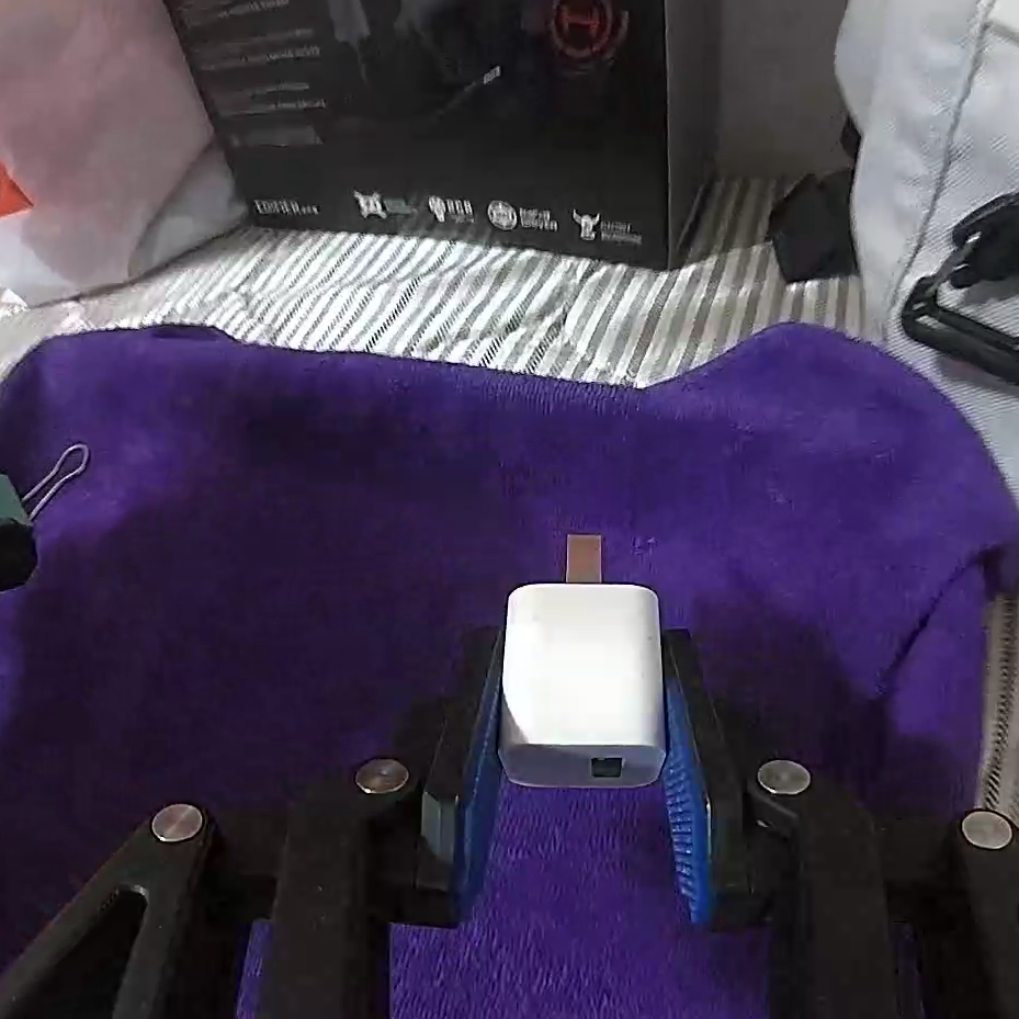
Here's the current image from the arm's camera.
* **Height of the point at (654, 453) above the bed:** 2.9 centimetres
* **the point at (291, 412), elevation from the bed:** 2.5 centimetres
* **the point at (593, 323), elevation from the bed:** 0.0 centimetres
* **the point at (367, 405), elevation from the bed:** 3.0 centimetres
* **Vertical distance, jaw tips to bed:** 3.1 centimetres
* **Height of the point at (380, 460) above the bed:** 1.6 centimetres
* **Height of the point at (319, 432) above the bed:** 2.1 centimetres
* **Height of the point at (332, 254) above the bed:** 0.0 centimetres
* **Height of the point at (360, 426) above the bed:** 2.4 centimetres
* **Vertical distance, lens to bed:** 15.8 centimetres
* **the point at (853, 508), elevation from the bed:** 3.2 centimetres
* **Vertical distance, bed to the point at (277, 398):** 2.9 centimetres
